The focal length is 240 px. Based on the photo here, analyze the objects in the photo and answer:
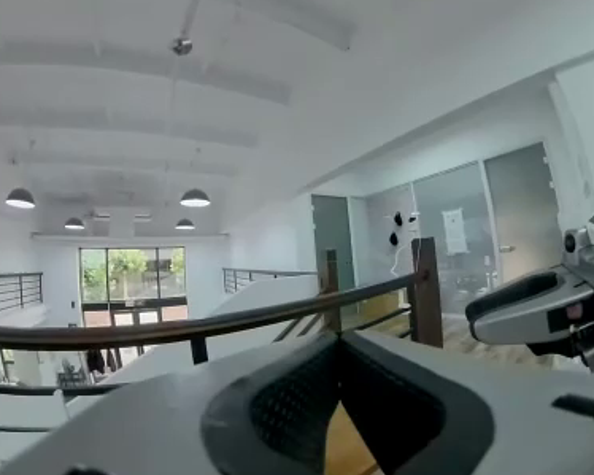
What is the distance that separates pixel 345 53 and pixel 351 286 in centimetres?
409.7

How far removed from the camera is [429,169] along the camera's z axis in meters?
3.686

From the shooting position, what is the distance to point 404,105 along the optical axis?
184.1 centimetres

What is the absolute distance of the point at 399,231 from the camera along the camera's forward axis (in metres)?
4.379

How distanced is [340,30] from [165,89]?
278.2cm

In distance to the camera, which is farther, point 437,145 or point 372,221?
point 372,221

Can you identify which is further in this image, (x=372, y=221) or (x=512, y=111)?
(x=372, y=221)

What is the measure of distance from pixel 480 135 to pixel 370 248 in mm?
3091

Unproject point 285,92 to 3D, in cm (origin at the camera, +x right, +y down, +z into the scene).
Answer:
(-25.8, -241.3, 364.8)

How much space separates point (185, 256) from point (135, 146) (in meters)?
3.230

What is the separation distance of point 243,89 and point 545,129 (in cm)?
446.0

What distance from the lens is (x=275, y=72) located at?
3111 millimetres

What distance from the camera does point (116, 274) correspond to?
6.187 metres

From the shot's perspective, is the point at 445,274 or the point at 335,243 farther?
the point at 335,243

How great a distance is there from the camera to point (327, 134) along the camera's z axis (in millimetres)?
2849

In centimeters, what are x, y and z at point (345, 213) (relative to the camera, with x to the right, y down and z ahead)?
(101.0, -49.8, 494.4)

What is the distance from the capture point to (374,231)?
4954mm

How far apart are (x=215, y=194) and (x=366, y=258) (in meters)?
4.735

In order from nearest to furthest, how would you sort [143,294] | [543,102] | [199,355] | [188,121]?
[199,355], [543,102], [188,121], [143,294]

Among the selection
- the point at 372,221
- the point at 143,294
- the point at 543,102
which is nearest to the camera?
the point at 543,102

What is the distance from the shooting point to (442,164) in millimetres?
3458

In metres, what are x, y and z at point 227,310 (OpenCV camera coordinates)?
(-0.727, 0.762, 2.484)

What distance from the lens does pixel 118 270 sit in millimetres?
6202
